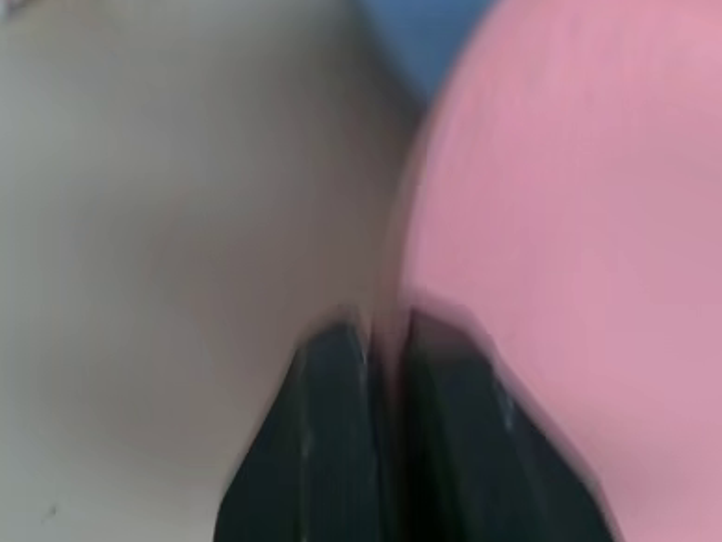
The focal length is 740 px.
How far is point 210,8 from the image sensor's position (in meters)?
0.212

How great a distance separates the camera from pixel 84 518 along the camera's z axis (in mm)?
161

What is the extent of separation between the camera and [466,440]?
0.223 ft

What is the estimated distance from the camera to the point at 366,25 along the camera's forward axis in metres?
0.227

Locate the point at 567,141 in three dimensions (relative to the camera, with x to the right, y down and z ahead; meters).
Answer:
(0.038, -0.024, 0.140)

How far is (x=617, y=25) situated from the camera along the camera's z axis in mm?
151

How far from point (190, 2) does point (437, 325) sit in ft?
0.535

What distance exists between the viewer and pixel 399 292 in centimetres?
8.9

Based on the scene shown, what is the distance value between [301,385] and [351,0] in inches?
7.16

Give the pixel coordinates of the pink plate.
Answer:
[661,312]

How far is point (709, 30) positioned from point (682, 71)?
0.013 meters

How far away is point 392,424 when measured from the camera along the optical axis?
80 mm

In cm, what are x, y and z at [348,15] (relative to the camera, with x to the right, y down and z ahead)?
(-0.4, -7.9, 22.6)

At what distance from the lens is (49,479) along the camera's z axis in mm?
162
